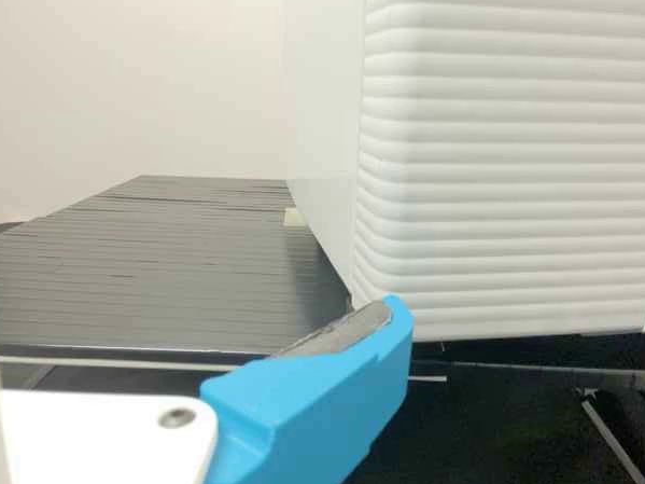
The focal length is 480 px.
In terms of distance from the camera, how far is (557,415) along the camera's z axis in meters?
0.471

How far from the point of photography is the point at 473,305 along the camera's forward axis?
20.7 centimetres

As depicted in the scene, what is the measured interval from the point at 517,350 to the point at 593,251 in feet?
0.330

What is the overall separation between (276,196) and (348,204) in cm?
44.5

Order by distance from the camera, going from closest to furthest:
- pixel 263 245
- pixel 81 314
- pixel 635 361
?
pixel 635 361
pixel 81 314
pixel 263 245

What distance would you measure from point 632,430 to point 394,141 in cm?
38.5

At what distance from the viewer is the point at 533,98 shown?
0.587 ft

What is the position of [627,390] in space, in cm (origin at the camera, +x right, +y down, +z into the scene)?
(16.9, 8.2, 26.7)

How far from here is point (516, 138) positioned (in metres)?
0.183

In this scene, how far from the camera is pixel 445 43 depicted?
16.9 cm

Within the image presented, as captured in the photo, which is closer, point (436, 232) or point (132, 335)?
point (436, 232)

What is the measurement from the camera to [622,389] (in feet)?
0.876

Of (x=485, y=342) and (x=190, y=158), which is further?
(x=190, y=158)

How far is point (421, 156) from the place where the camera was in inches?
7.17

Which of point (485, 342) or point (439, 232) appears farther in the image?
point (485, 342)

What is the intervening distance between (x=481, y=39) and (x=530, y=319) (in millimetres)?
118

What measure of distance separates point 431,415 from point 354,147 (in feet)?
1.069

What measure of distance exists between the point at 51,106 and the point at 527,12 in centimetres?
86.4

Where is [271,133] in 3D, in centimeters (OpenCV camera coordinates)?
(-8.4, -18.0, 80.9)

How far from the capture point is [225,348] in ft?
0.937

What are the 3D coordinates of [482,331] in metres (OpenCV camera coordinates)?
(0.070, 0.039, 0.212)

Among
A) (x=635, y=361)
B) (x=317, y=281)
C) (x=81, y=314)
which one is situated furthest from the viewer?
(x=317, y=281)

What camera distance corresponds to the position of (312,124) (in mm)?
354
